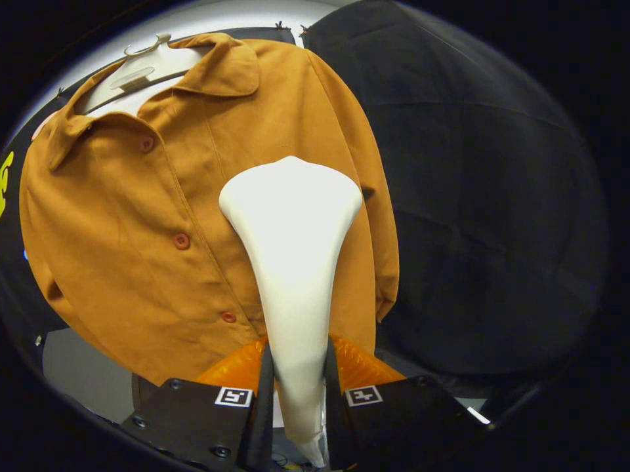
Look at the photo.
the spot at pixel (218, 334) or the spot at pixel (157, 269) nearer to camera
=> The spot at pixel (157, 269), by the look of it.
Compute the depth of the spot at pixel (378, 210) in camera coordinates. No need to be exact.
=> Its depth is about 25 cm.
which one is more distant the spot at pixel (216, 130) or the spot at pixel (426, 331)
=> The spot at pixel (426, 331) lies farther out.
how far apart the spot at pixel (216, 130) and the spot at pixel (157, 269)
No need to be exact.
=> I get 15 cm.
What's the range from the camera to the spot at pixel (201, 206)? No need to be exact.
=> The camera is 16 cm from the spot at pixel (201, 206).
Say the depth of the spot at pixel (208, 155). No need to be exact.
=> 15 cm, roughly.
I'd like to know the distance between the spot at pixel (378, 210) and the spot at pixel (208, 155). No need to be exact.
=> That's roughly 20 cm.
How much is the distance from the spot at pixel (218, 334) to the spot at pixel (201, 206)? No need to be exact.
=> About 16 cm.
